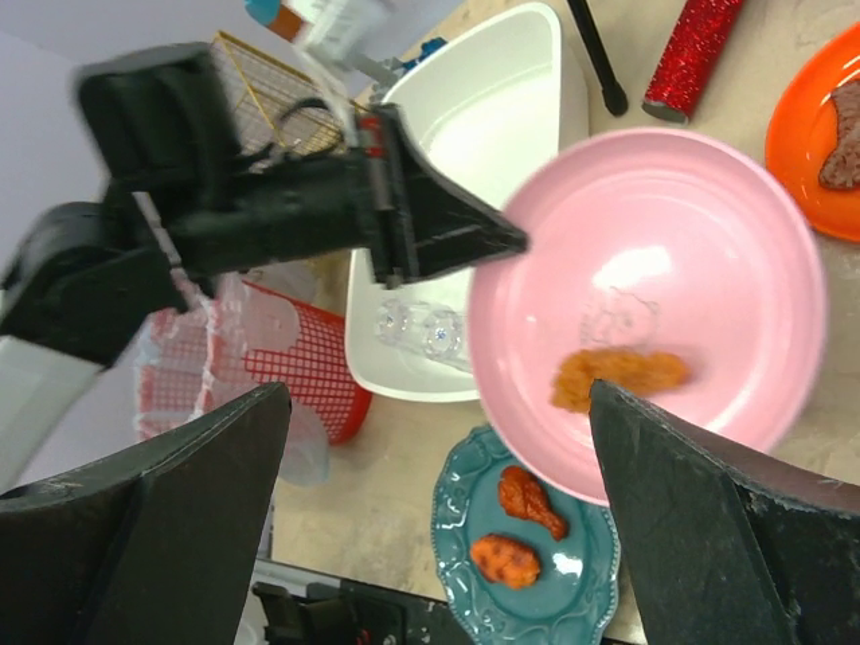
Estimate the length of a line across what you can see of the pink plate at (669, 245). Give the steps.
Physical size ~ 19.3 cm
Edges: (474, 362), (816, 249)
Apparent size = sqrt((816 - 474)**2 + (362 - 249)**2) = 360 px
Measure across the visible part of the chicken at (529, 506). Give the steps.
Physical size ~ 3.1 cm
Edges: (515, 516), (546, 495)
Apparent size = sqrt((546 - 515)**2 + (516 - 495)**2) = 37 px
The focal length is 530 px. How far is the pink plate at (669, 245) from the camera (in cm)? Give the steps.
Distance from the camera = focal length * physical size / apparent size = 530 * 19.3 / 360 = 28.4 cm
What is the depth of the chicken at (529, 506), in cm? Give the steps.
Distance from the camera = focal length * physical size / apparent size = 530 * 3.1 / 37 = 44.4 cm
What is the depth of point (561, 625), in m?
0.414
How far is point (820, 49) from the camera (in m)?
0.340
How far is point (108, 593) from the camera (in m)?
0.070
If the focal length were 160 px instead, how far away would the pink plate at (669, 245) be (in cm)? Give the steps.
Distance from the camera = focal length * physical size / apparent size = 160 * 19.3 / 360 = 8.6 cm
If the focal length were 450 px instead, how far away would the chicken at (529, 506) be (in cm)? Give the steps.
Distance from the camera = focal length * physical size / apparent size = 450 * 3.1 / 37 = 37.7 cm
